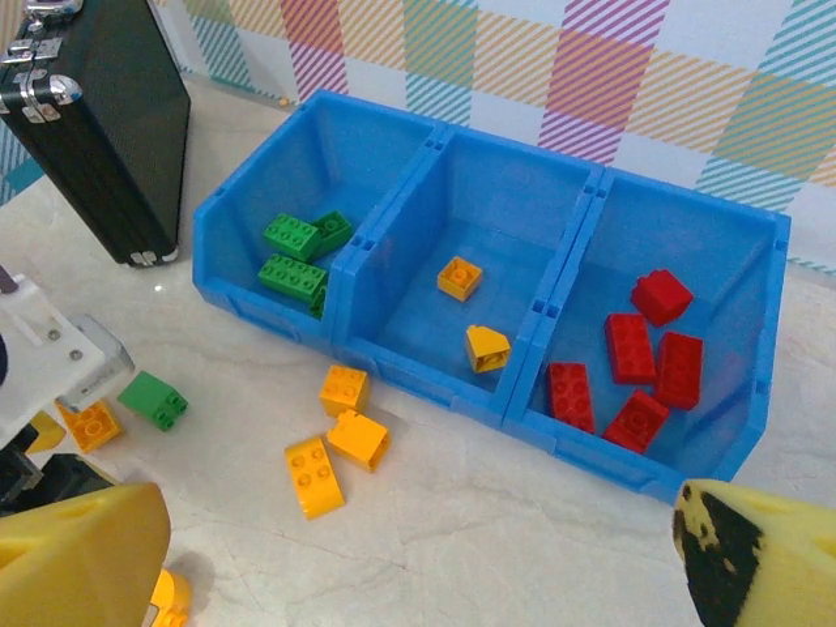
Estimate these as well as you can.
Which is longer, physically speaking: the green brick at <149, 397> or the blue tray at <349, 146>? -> the blue tray
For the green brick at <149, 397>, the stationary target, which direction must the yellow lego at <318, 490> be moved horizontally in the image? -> left
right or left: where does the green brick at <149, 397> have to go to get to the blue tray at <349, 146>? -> right
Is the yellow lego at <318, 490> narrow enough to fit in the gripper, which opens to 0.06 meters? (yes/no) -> yes
